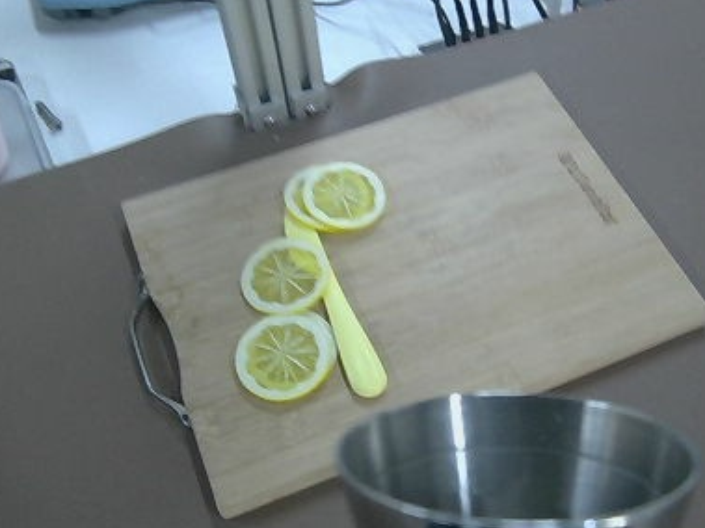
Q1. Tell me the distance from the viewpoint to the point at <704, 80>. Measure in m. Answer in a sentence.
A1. The camera sees the point at <704, 80> at a depth of 0.683 m.

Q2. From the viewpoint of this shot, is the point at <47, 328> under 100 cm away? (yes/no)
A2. Yes.

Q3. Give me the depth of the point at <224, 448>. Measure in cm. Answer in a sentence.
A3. The depth of the point at <224, 448> is 50.7 cm.

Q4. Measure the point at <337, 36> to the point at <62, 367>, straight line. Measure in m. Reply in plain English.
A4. Straight-line distance, the point at <337, 36> to the point at <62, 367>: 0.460 m.

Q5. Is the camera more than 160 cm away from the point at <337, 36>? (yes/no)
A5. No.

